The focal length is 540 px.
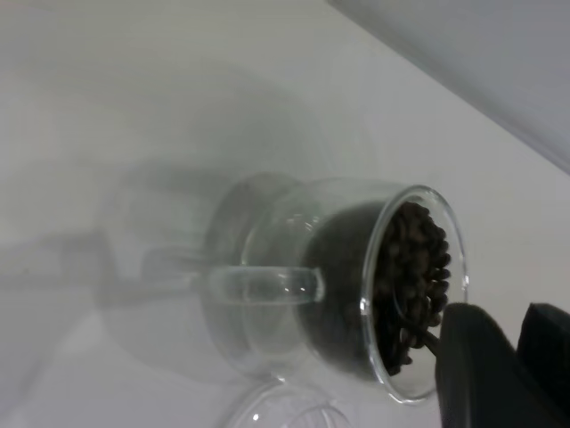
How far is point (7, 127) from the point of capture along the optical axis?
18.1 cm

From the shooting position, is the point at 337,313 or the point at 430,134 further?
the point at 430,134

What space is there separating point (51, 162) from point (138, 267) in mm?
51

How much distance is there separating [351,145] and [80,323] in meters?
0.191

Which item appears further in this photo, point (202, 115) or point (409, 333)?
point (202, 115)

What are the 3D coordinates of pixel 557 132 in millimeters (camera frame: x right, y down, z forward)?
(274, -91, 568)

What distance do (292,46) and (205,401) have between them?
18.3cm

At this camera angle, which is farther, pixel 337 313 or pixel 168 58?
pixel 168 58

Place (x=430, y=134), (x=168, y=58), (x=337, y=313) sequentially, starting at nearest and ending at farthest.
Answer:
(x=337, y=313) < (x=168, y=58) < (x=430, y=134)

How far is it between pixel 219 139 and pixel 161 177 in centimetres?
3.7

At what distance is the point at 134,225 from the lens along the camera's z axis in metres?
0.215

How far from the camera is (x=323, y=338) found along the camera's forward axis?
0.218 m

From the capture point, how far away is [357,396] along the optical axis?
0.324 meters

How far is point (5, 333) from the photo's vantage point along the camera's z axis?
178mm

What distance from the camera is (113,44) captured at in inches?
8.30

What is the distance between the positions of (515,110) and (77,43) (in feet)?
1.375

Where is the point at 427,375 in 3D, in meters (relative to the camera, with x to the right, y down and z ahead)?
(0.059, 0.067, 0.235)

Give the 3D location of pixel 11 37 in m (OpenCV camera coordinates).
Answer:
(-0.093, -0.060, 0.182)

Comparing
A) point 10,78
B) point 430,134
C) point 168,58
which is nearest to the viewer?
point 10,78

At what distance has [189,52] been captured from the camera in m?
0.238

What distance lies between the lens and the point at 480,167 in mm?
475

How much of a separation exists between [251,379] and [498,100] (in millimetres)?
349

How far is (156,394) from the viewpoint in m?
0.220
